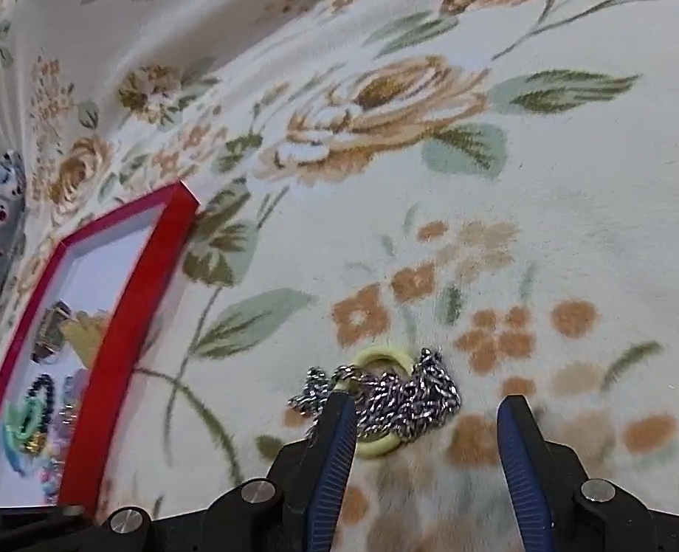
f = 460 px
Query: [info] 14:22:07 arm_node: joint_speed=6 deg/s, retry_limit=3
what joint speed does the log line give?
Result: 6 deg/s
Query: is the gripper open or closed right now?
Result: the gripper is open, with a gap between its two fingers.
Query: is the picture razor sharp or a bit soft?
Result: it's a bit soft, with fine details looking slightly smudged.
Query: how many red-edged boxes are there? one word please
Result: one
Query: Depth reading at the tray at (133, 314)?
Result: Approximately 271 millimetres.
